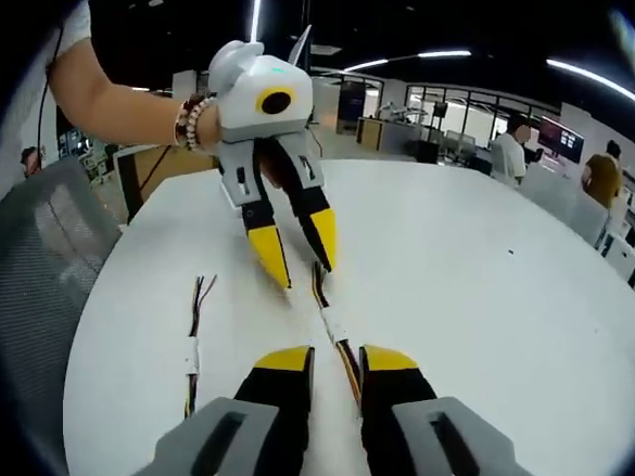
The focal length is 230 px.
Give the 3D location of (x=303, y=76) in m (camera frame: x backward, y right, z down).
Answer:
(-0.141, -0.012, -0.122)

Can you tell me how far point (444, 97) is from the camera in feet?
14.20

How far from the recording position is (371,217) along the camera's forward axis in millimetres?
335

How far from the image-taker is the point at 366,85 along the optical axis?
16.767 ft

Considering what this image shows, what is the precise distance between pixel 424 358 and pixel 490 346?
70 mm

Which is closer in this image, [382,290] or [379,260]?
[382,290]

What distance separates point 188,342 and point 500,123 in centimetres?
633.5

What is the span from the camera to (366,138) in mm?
4518

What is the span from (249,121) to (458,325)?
245 millimetres

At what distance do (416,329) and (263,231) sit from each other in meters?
0.14

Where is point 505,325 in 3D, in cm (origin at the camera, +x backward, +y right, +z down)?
(-15.9, 18.6, 8.6)

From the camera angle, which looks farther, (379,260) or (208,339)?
(379,260)

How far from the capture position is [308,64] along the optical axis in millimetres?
585

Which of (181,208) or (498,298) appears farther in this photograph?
(181,208)

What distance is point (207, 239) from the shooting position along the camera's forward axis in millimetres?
268

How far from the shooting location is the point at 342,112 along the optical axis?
17.259 feet

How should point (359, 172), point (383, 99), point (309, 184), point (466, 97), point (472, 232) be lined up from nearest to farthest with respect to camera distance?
point (309, 184), point (472, 232), point (359, 172), point (466, 97), point (383, 99)

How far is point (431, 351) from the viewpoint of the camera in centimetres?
14.7

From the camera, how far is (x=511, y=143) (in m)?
1.38

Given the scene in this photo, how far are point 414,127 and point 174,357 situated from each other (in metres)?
5.11

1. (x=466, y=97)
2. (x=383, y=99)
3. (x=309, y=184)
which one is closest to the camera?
(x=309, y=184)

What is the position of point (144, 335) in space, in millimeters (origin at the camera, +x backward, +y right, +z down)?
(-142, -150, 80)

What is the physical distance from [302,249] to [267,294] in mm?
75
